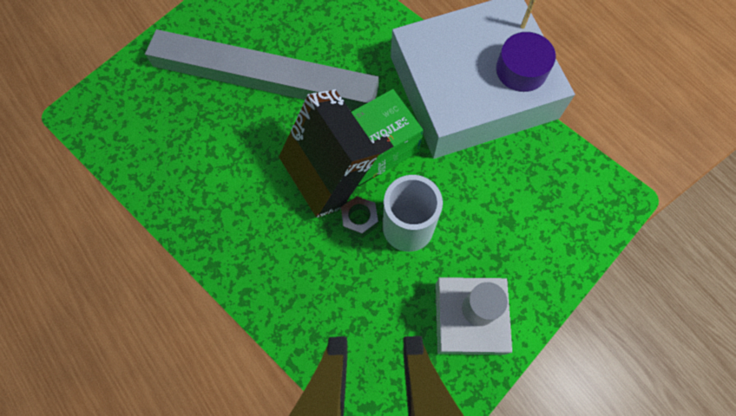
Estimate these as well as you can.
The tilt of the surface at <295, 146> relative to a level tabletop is 61 degrees.
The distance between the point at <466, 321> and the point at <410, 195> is 5 inches.
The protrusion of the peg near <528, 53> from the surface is 1 inch.
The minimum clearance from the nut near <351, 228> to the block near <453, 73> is 3 inches.
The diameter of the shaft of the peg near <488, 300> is 1 inch.
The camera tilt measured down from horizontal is 70 degrees.
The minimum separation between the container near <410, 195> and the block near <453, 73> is 2 inches.
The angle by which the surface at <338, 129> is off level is 28 degrees.
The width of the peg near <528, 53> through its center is 2 inches.
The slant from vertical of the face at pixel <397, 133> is 90 degrees.
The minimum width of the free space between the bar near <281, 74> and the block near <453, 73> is 1 inch.
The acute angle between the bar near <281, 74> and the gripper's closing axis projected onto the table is 15 degrees.
